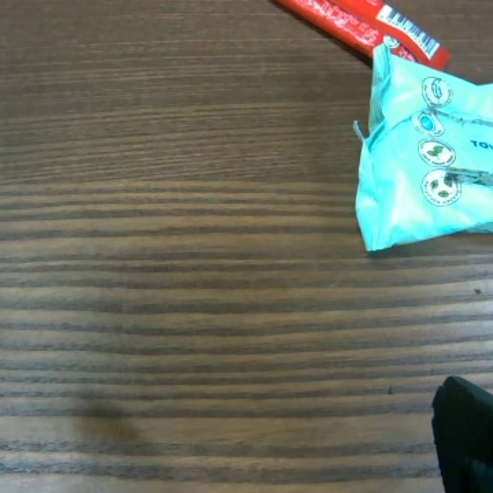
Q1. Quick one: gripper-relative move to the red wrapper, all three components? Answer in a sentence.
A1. The hand-frame displacement from the fingertips to the red wrapper is 7.2 centimetres right, 7.6 centimetres up and 16.0 centimetres forward.

